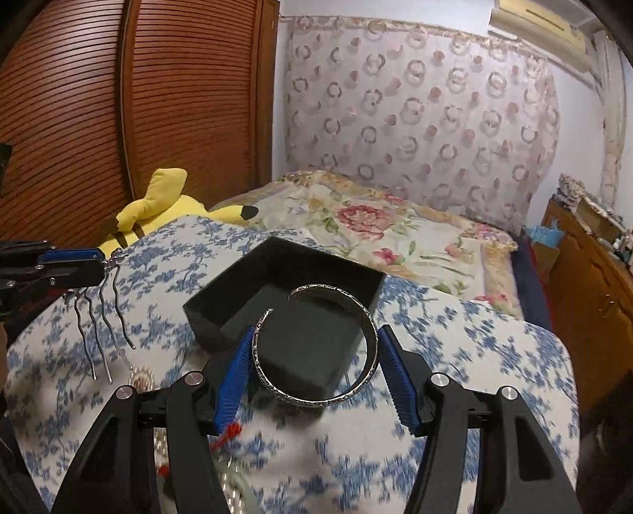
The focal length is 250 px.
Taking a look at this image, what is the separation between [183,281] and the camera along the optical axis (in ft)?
0.936

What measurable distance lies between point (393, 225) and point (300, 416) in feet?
3.271

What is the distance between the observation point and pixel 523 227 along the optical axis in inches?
55.75

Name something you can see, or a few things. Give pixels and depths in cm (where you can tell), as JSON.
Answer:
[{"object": "silver open bangle", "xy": [318, 343]}, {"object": "open black box", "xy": [221, 311], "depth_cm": 22.0}]

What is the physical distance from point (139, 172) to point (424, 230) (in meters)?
1.189

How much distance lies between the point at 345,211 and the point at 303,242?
19.18 inches

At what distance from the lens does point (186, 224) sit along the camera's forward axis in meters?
0.409

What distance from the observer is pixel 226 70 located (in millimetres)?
859

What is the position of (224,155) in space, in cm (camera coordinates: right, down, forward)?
(-44.1, -49.2, 108.8)

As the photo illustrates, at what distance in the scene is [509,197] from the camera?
1496mm

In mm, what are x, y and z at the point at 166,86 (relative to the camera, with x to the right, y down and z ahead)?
(-552, -640, 640)

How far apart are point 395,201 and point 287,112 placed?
56.15 inches

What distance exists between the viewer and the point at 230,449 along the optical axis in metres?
0.135

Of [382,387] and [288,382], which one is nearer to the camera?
[288,382]

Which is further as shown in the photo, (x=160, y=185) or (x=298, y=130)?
(x=298, y=130)

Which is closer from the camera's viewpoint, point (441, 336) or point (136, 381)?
point (136, 381)

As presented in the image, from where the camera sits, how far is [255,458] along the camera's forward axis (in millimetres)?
132

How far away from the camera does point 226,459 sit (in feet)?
0.419
